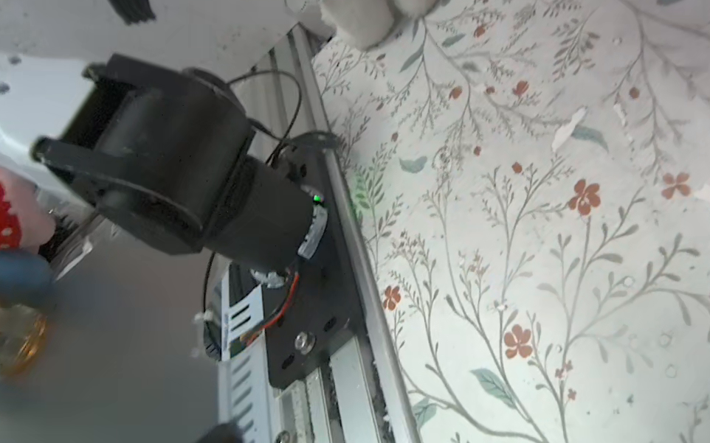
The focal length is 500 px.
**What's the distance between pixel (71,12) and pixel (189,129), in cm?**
around 38.4cm

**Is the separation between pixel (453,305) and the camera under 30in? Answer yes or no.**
yes

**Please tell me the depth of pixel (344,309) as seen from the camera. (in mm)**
around 323mm

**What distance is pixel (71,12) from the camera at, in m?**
around 0.584m

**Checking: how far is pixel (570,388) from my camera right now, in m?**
around 0.209m

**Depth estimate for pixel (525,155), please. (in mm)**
around 284mm

